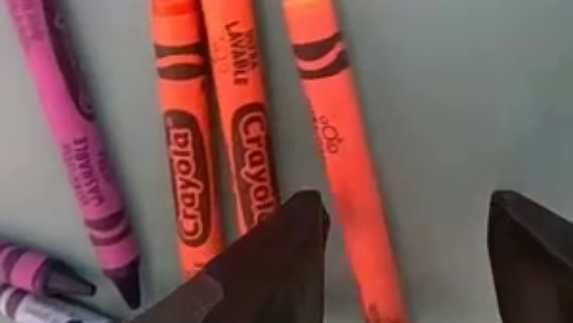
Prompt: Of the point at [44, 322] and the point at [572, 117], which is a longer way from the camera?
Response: the point at [44, 322]

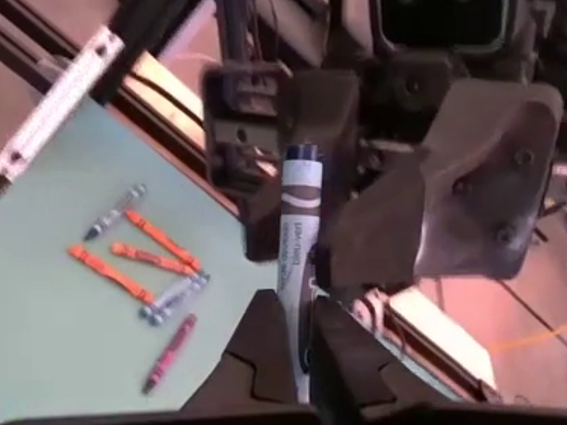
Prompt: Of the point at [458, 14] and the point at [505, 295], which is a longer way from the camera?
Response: the point at [505, 295]

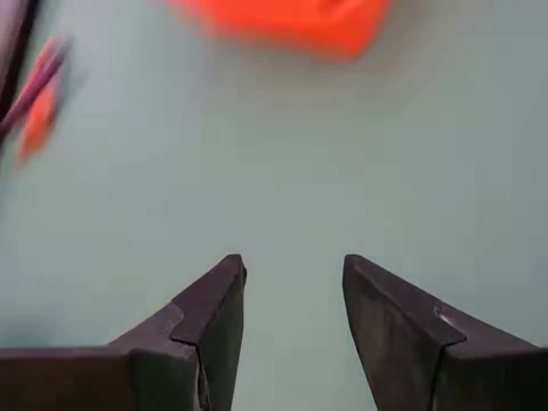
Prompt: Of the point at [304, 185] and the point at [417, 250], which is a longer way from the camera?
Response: the point at [304, 185]

